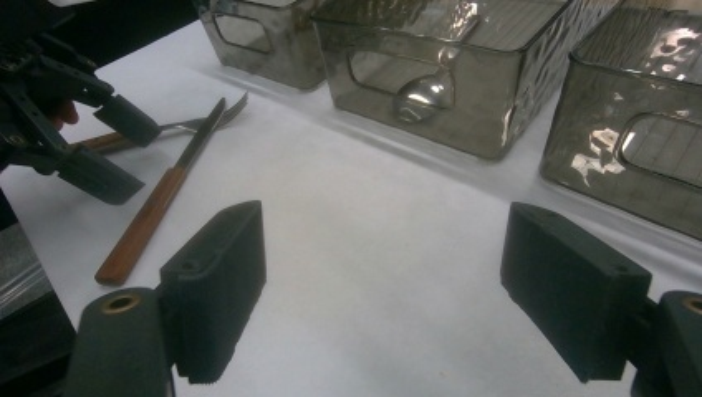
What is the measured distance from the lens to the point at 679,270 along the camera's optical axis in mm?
170

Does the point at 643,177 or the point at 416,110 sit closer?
the point at 643,177

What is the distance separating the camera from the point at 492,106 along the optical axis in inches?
8.17

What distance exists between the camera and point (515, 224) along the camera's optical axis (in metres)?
0.093

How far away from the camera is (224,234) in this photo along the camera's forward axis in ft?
0.266

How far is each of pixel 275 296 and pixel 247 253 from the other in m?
0.118

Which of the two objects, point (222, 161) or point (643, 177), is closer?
point (643, 177)

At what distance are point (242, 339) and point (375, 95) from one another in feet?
0.604

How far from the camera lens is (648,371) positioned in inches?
2.46

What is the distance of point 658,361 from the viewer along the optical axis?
0.198ft

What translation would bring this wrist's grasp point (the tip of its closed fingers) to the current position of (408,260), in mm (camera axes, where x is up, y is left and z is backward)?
(-28, -23, -87)

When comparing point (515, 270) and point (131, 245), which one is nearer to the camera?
point (515, 270)

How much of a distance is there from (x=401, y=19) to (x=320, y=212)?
0.218m

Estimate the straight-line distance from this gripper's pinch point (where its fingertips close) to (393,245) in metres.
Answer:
0.099

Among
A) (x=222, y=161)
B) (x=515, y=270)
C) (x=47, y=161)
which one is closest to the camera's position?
(x=515, y=270)

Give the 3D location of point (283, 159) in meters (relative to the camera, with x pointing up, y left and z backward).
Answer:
(0.030, 0.051, -0.275)

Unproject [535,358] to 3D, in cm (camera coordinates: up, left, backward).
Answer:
(-7.0, -8.1, -15.6)

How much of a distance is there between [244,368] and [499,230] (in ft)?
0.500

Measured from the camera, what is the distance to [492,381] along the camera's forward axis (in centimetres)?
15.3

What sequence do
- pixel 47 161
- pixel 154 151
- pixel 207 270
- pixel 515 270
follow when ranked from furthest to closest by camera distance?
1. pixel 154 151
2. pixel 47 161
3. pixel 515 270
4. pixel 207 270

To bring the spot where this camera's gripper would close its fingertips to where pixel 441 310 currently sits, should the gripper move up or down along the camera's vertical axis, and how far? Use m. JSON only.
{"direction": "down", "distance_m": 0.049}

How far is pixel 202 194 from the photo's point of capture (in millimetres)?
265

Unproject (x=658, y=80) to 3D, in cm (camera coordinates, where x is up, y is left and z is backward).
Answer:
(4.7, -12.2, -14.2)

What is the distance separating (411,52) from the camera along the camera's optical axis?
215mm

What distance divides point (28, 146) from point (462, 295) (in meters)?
0.246

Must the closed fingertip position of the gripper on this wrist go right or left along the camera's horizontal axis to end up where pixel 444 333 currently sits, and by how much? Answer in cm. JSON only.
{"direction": "right", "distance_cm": 3.6}

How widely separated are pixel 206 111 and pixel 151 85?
4.40 inches
